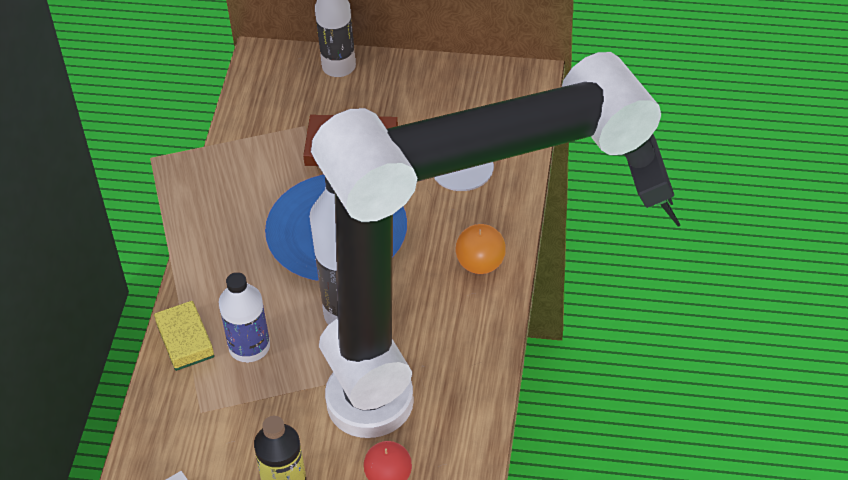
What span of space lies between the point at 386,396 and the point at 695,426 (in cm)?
119.7

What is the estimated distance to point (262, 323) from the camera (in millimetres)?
2626

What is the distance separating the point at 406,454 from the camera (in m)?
2.49

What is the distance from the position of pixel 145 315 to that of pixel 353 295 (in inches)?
59.47

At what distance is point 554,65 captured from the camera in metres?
3.05

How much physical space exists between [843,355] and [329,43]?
53.17 inches

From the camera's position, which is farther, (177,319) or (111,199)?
(111,199)

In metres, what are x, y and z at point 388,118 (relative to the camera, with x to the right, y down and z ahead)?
(-0.060, -0.206, 2.951)

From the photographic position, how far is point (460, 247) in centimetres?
272.5

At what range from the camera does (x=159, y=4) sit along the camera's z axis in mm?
4419

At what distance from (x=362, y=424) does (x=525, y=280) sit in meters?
0.38

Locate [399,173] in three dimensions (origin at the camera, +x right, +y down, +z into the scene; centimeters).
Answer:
(-3.1, -8.3, 218.1)

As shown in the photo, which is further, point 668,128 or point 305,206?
point 668,128

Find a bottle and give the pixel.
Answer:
(244, 319)

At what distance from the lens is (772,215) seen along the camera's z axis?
12.757 ft

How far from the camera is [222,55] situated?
4291 mm

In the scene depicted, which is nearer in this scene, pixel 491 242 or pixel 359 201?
pixel 359 201

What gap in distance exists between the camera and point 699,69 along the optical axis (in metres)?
4.19
